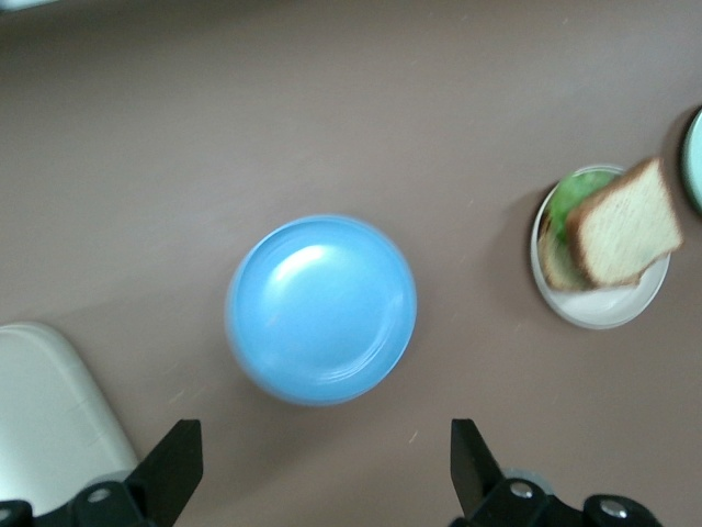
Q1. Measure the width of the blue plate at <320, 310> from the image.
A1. 8.3 in

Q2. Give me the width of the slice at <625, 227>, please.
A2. 5.3 in

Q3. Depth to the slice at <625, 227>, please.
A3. 19.0 in

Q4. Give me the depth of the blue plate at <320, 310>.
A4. 18.5 in

